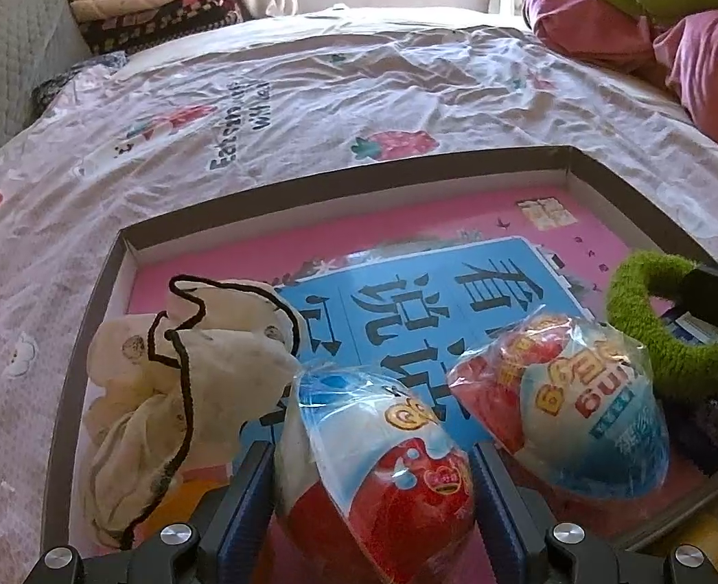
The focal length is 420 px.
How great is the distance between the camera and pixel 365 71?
1.663 ft

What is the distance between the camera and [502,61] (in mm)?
543

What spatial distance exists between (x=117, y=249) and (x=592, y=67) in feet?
2.656

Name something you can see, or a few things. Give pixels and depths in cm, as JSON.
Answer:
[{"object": "shallow grey cardboard box lid", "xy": [597, 172], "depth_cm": 24.1}, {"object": "blue title panel", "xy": [439, 295], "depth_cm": 19.8}]

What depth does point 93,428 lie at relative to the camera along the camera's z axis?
0.107m

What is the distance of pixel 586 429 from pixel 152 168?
0.378m

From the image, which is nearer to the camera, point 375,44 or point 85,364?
point 85,364

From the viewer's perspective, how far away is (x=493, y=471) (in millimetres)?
88

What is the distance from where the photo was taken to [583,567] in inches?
2.16

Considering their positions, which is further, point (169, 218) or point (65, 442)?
point (169, 218)

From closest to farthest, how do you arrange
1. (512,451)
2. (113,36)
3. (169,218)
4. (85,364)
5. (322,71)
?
(512,451) < (85,364) < (169,218) < (322,71) < (113,36)

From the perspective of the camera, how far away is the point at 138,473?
3.42 inches

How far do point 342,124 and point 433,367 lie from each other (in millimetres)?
285

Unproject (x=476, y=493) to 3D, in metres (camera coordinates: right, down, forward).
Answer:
(0.028, 0.048, 0.090)

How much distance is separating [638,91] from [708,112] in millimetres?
139

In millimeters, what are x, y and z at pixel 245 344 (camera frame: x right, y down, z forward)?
(-31, 14, 113)

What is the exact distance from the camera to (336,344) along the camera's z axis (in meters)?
0.182

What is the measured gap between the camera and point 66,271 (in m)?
0.237
